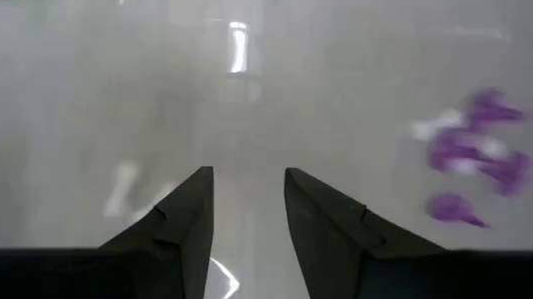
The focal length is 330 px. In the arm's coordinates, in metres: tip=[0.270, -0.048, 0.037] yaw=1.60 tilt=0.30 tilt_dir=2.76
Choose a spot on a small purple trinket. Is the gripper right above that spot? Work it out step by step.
Small purple trinket: at (449, 207)
Going straight down, the gripper lands at: (233, 160)
Gap right in the image ≈ 0.114 m
Gap up in the image ≈ -0.028 m
Image right, in the arm's axes = (cos(yaw), sin(yaw)) = (cos(1.60), sin(1.60)) = (-0.029, 1.000)
Image up, in the arm's axes = (-sin(yaw), cos(yaw)) = (-1.000, -0.029)
Move = gap right × image right + gap up × image up = 0.114 × (-0.029, 1.000) + (-0.028) × (-1.000, -0.029) = (0.025, 0.115) m
New position = tip + move = (0.270, -0.048) + (0.025, 0.115) = (0.295, 0.067) m
Distance to move = √(0.025² + 0.115²) = 0.118 m
Lined up (within 0.02 m)? 0.118 ≥ 0.02, so no
